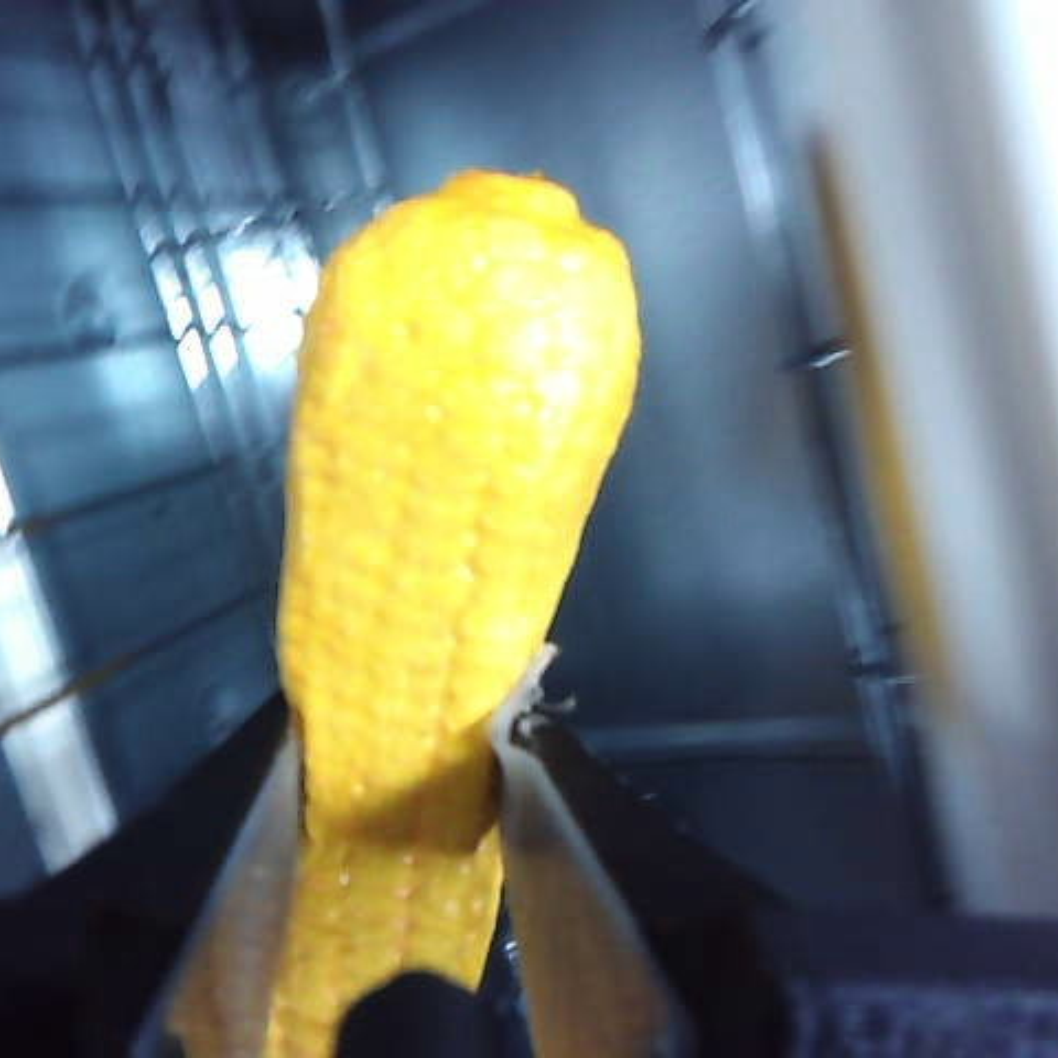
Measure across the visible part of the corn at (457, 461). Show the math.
Real size ≈ 9.5 cm
Opposite edges: (401, 971), (490, 175)
Size in pixels = √((490 - 401)² + (971 - 175)²) = 801 px
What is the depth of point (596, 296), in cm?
10.2
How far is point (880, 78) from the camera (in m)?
0.104
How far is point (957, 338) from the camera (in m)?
0.104
